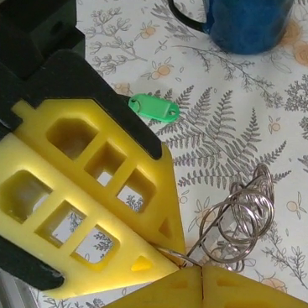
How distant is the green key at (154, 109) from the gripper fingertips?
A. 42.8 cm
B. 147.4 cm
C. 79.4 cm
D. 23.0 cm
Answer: D
